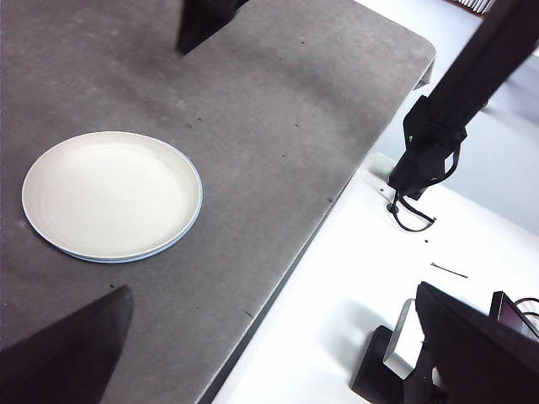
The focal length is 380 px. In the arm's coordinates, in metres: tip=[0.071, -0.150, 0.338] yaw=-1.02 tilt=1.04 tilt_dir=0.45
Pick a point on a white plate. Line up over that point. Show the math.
White plate: at (111, 194)
Spot straight below the gripper: below the image
Error right in the image: about -0.167 m
Error up in the image: about 0.270 m
Image right, in the arm's axes = (cos(yaw), sin(yaw)) = (cos(-1.02), sin(-1.02)) = (0.523, -0.852)
Image up, in the arm's axes = (-sin(yaw), cos(yaw)) = (0.852, 0.523)
Move = error right * image right + error up * image up = -0.167 * (0.523, -0.852) + 0.270 * (0.852, 0.523) = (0.143, 0.283) m
Target = tip + move = (0.071, -0.150) + (0.143, 0.283) = (0.214, 0.133) m
Length of the move = sqrt(0.143^2 + 0.283^2) = 0.317 m
Already lined up (within 0.02 m)? 0.317 >= 0.02, so no
